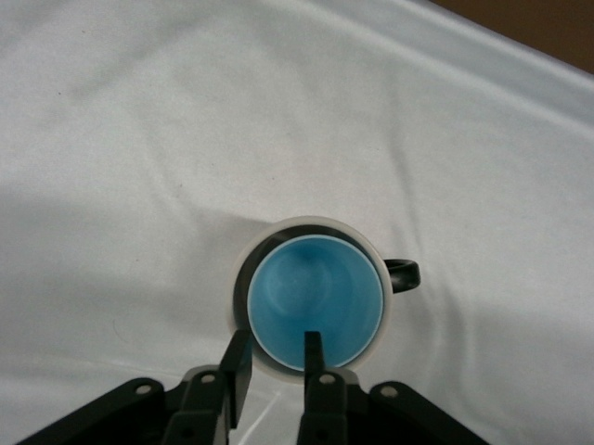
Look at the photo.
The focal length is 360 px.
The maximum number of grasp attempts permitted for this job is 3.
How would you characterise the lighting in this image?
The lighting is rather dim, with soft shadows.
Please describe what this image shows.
The image shows a robotic gripper above a blue cup nested inside a dark mug with a pale rim and a black handle, resting on a pale cloth.
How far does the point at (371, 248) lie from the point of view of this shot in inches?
It's 8.0 inches away.
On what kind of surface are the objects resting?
They are resting on a pale, slightly wrinkled cloth.
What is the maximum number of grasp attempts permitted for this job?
3 attempts
